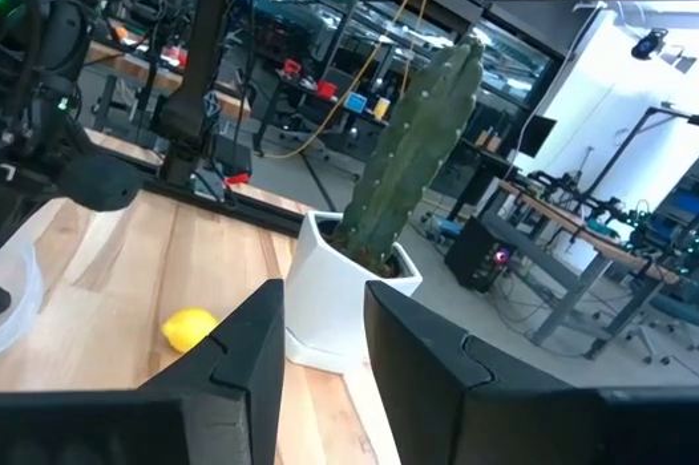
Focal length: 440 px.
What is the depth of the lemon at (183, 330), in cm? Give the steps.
Physical size: about 4.3 cm
Endpoints: (170, 344), (204, 310)
Apparent size = sqrt((204 - 170)^2 + (344 - 310)^2) = 48 px
Depth = focal length * physical size / apparent size = 440 * 4.3 / 48 = 39.4 cm
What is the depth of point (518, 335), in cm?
308.6
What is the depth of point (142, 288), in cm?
47.6
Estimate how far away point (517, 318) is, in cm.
335.3
